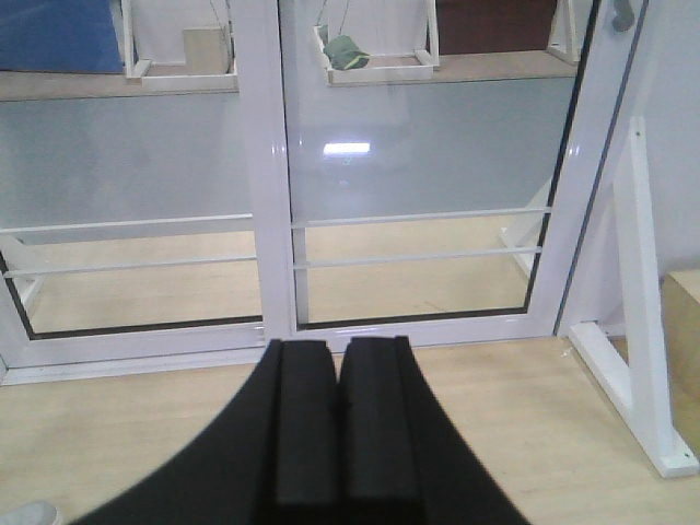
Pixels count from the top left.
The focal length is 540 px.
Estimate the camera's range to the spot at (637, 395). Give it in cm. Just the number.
112.1

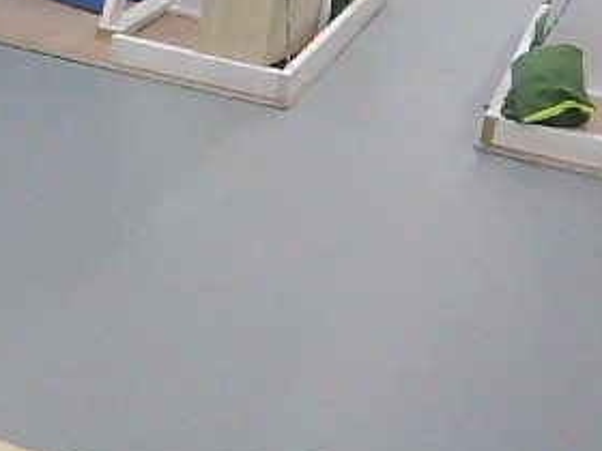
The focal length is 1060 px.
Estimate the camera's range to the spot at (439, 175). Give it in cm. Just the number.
254.3

